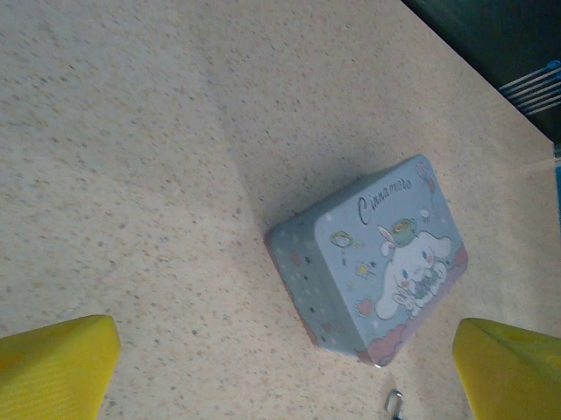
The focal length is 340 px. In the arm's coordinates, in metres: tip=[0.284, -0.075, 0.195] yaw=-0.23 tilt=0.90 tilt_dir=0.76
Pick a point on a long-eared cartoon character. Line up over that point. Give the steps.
Long-eared cartoon character: pixel (414, 275)
Where the gripper would land: (137, 308)
Gap right in the picture ~ 0.211 m
Gap up in the picture ~ 0.028 m
Picture right, in the arm's axes = (cos(yaw), sin(yaw)) = (cos(-0.23), sin(-0.23)) = (0.974, -0.228)
Picture up, in the arm's axes = (-sin(yaw), cos(yaw)) = (0.228, 0.974)
Move = gap right * picture right + gap up * picture up = 0.211 * (0.974, -0.228) + 0.028 * (0.228, 0.974) = (0.212, -0.021) m
Goal = tip + move = (0.284, -0.075) + (0.212, -0.021) = (0.496, -0.096) m
Distance to move = sqrt(0.212**2 + (-0.021)**2) = 0.213 m
Lined up to begin with (within 0.02 m)? 0.213 >= 0.02, so no
